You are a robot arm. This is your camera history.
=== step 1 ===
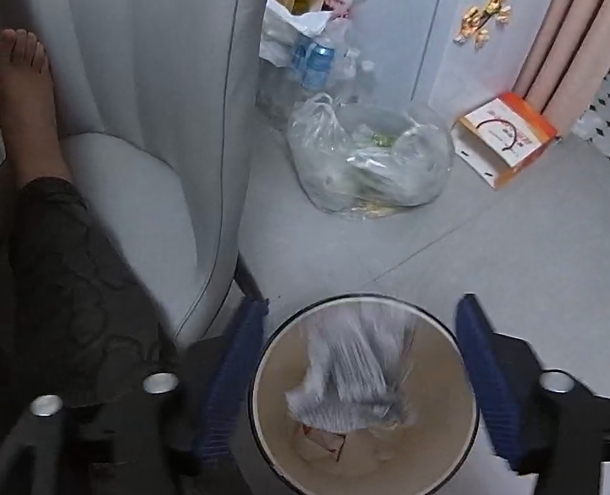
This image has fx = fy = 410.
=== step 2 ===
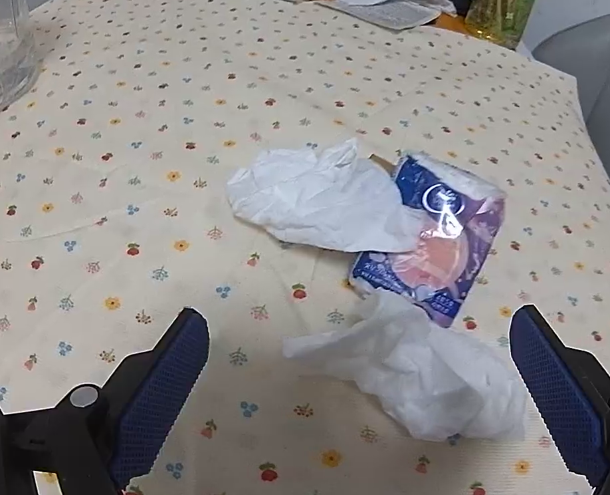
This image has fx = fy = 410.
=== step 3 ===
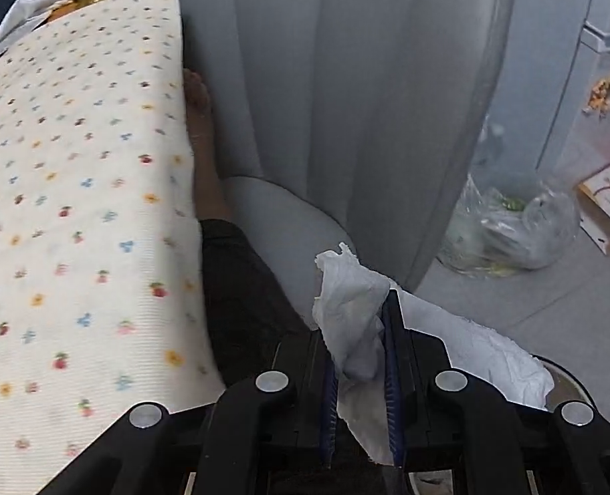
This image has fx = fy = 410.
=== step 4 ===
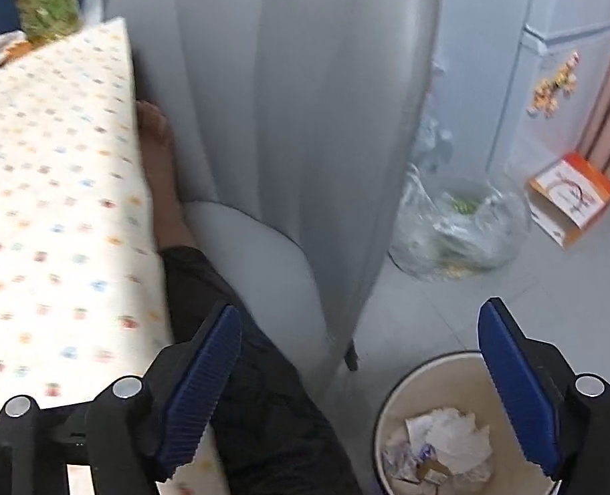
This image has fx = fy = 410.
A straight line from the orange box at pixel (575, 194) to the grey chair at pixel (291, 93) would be 97.8cm long.
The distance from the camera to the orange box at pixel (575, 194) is 99.7cm.
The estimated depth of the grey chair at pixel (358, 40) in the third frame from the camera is 37.0cm.
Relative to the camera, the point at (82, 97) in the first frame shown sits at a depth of 48.9cm.
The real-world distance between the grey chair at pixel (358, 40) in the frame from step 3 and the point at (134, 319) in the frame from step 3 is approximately 33.8cm.
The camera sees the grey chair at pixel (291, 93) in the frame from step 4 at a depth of 42.7cm.
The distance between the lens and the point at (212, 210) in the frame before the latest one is 47.7cm.
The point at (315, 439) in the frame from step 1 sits 58.4cm from the camera.
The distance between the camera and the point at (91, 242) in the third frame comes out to 18.5cm.
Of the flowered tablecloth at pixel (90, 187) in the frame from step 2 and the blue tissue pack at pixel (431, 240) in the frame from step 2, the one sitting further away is the flowered tablecloth.
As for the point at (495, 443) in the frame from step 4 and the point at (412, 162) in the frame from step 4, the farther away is the point at (412, 162) in the frame from step 4.
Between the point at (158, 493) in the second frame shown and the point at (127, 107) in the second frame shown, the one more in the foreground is the point at (158, 493) in the second frame shown.
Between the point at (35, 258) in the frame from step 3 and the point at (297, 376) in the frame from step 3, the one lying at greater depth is the point at (35, 258) in the frame from step 3.
